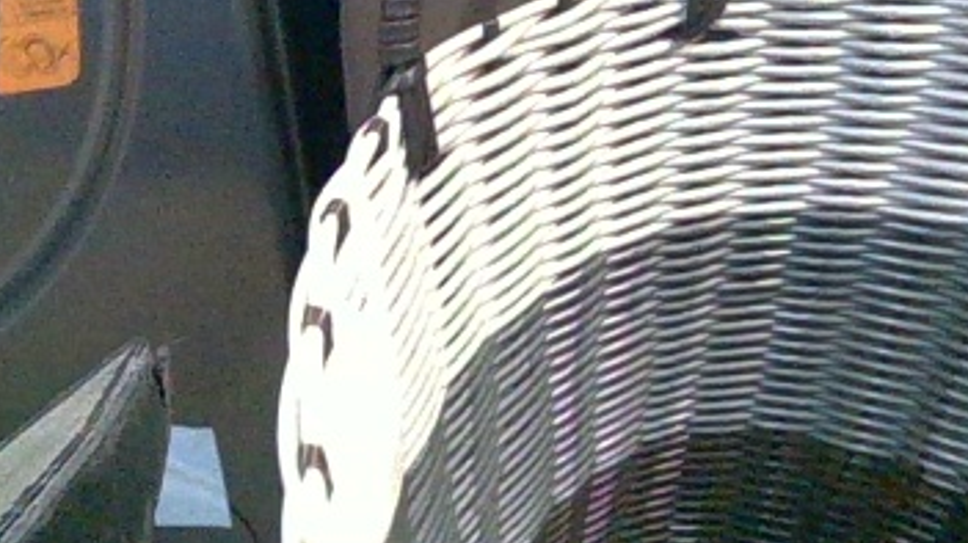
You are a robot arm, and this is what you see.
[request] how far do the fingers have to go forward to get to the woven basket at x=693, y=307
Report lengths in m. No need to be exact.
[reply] 0.27
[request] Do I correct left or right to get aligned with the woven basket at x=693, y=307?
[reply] right
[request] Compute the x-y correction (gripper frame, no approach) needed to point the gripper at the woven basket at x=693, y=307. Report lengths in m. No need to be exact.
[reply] right by 0.07, down by 0.22
